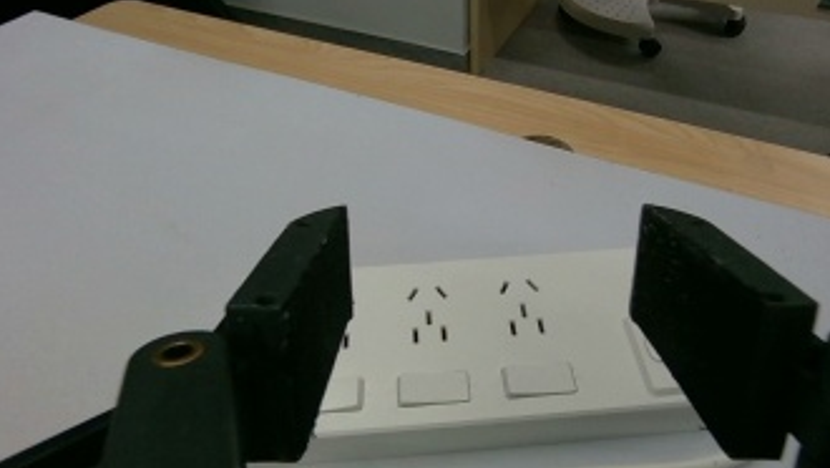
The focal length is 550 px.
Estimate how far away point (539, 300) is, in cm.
25.5
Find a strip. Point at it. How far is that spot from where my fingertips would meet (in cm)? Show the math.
Where the fingertips would meet: at (490, 240), depth ≈ 11.2 cm
Strip: at (481, 343), depth ≈ 24.0 cm
Ahead = object depth − fingertip depth = 24.0 − 11.2 = 12.8 cm
Right of the fingertips ≈ 0.6 cm
Down from the fingertips ≈ 5.3 cm
Straight-line distance = √(ahead² + right² + down²) = √(12.8² + 0.6² + 5.3²) = 13.9 cm
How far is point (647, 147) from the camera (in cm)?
40.9
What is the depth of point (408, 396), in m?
0.22
